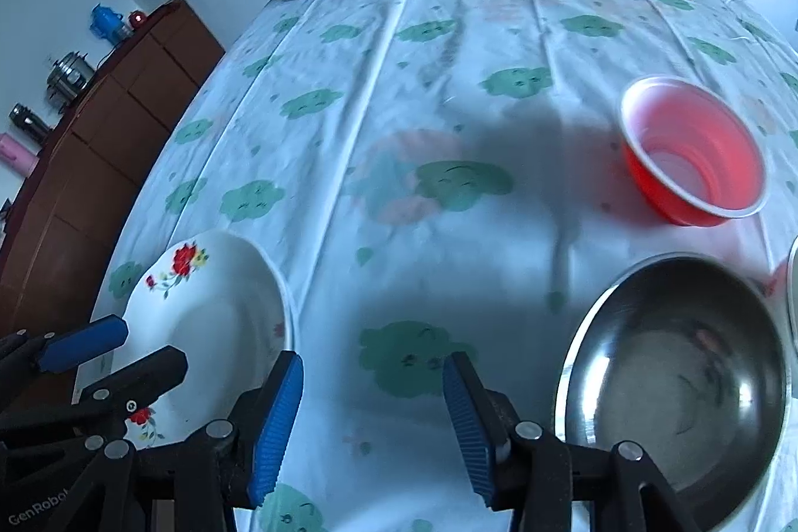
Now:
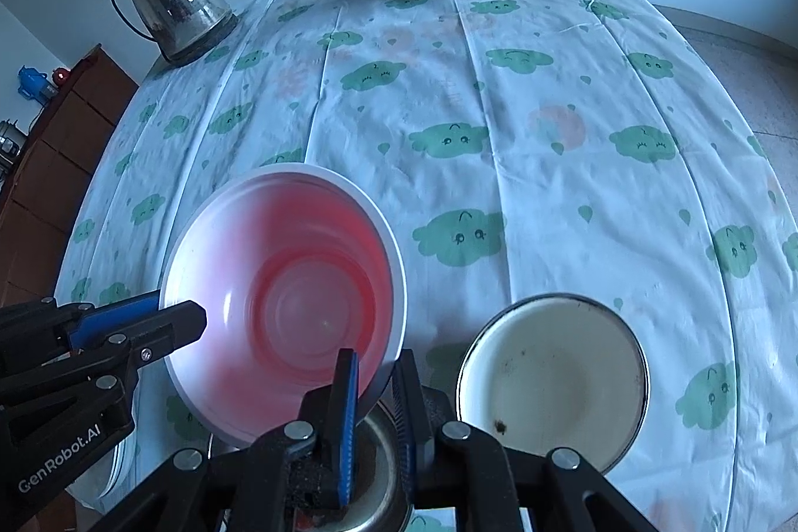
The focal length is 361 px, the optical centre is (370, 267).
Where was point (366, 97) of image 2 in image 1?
[595, 42]
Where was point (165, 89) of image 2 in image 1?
[309, 6]
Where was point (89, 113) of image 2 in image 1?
[164, 58]
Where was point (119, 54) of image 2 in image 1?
[203, 4]
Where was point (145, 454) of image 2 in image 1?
[298, 419]
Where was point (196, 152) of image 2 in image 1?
[385, 53]
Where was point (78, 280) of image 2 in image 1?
[181, 184]
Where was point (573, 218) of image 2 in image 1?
[784, 189]
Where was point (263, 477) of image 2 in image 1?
on the gripper
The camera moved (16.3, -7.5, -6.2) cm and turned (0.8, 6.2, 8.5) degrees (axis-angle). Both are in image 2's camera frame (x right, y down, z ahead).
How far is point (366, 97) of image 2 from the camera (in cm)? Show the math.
Match in image 1: (595, 42)
Lens distortion: too large to triangulate
Estimated depth ≈ 33.6 cm
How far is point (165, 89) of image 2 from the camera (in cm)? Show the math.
Match in image 1: (309, 6)
Lens distortion: too large to triangulate
Estimated depth ≈ 52.7 cm
